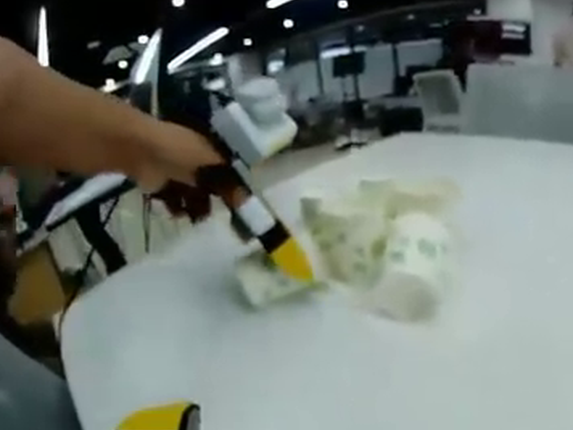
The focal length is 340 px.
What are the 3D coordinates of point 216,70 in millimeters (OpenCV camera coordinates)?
(-1378, -2531, 5613)

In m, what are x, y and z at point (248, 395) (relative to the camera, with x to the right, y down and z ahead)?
(-0.037, 0.137, 0.242)

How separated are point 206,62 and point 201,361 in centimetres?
621.4

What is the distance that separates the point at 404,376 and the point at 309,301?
0.141 meters

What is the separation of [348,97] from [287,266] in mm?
5445

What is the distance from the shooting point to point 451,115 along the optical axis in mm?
1965

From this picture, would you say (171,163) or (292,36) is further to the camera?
(292,36)

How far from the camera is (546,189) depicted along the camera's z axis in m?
0.475

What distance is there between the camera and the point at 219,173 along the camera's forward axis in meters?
0.293

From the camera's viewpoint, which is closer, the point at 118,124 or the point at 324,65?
the point at 118,124

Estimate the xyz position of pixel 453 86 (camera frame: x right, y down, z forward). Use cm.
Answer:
(96.7, -84.0, 184.0)

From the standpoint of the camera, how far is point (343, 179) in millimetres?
741

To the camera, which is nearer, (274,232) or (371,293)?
(274,232)

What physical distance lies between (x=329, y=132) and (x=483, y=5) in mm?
3240

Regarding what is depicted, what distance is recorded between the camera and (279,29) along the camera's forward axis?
5340mm

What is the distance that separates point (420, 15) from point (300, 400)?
5639 millimetres

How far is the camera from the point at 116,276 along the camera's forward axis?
0.560 meters

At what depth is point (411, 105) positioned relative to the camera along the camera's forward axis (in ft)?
13.551

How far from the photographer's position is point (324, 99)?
17.817 feet

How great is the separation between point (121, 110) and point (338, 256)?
0.874 feet

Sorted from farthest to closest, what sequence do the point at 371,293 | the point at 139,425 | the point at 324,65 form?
the point at 324,65 → the point at 371,293 → the point at 139,425

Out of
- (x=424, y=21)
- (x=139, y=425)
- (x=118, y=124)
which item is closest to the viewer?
(x=139, y=425)

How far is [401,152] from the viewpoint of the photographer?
2.959ft
